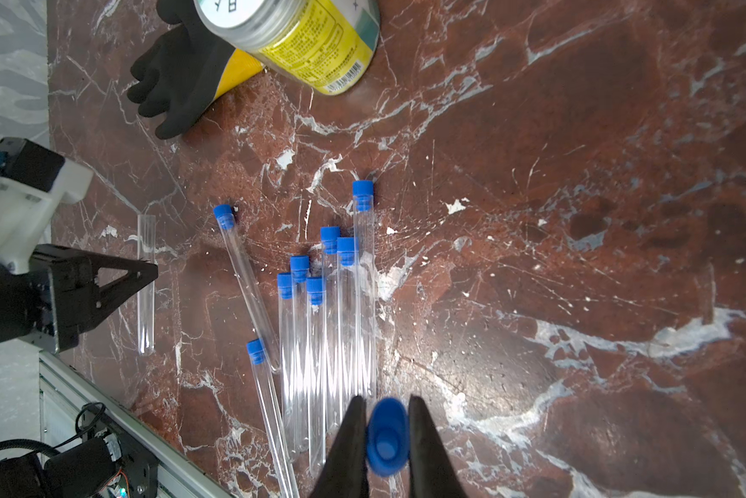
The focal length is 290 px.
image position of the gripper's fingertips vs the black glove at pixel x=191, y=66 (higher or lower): Lower
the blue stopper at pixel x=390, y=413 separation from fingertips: 1.1 centimeters
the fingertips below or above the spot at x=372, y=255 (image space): Below
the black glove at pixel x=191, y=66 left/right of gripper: Left
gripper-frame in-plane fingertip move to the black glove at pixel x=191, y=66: Left 19.4 centimeters, up 10.7 centimeters
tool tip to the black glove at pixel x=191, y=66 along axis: 26.2 centimeters
